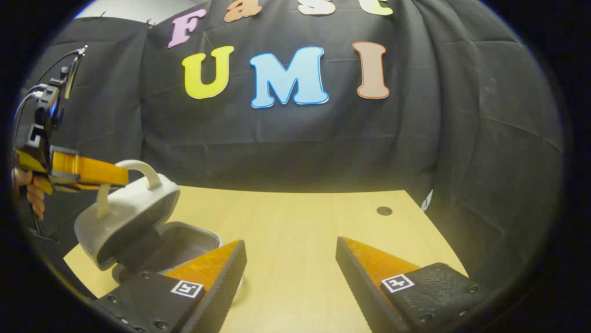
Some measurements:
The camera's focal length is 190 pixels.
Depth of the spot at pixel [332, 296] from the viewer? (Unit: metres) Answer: Depth: 0.281 m.
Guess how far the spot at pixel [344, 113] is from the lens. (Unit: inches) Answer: Approximately 29.1 in.
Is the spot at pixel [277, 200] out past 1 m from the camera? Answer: no
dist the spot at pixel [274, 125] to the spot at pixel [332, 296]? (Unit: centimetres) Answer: Looks like 73.7 cm.
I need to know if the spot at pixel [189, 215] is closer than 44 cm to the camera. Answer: no
